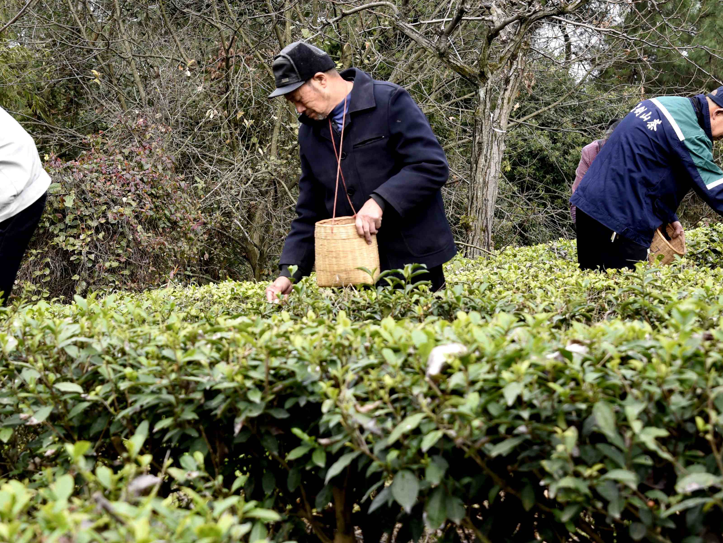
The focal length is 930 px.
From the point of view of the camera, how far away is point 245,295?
17.4 feet

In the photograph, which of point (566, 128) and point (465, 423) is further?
point (566, 128)

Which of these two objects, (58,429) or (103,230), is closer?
(58,429)

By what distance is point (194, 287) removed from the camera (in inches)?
310

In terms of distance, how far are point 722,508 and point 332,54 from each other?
37.7 ft

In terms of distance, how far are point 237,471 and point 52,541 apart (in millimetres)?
968

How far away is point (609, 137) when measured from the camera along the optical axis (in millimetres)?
5502

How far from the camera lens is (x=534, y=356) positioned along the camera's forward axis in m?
2.02

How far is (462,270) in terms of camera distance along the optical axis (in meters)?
7.03

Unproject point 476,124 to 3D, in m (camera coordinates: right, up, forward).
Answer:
(1.14, 1.48, 9.34)

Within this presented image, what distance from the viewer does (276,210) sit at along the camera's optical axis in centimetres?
1266

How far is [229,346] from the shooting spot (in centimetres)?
232

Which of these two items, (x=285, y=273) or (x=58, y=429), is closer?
(x=58, y=429)

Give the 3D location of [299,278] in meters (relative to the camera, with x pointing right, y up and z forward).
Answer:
(-0.32, -0.03, 4.72)

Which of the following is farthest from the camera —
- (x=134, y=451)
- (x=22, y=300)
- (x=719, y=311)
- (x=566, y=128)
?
(x=566, y=128)

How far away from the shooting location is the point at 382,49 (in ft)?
41.6

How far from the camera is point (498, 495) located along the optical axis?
7.11 ft

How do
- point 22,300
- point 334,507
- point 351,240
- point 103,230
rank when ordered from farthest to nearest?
point 103,230, point 22,300, point 351,240, point 334,507

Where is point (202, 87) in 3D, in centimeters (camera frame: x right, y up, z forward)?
(-215, 248, 1231)

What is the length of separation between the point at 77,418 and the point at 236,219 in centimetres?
980

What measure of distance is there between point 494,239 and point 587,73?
391cm

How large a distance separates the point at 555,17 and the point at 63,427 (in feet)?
25.0

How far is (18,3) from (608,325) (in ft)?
42.8
